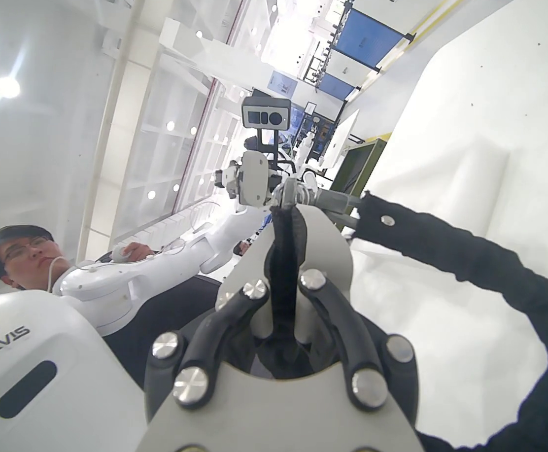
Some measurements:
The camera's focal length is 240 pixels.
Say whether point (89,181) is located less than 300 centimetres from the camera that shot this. no
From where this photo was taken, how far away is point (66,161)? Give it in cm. Looking through the camera, point (66,161) is about 412.8 centimetres away.
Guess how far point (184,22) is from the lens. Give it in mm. The depth of point (184,22) is 4562 millimetres.
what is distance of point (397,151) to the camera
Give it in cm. Along the camera's viewing axis, point (397,151) is 52.9 centimetres out.
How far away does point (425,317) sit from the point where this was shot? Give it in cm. Point (425,317) lies at roughly 27.2 centimetres from the camera.
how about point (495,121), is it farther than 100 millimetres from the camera yes
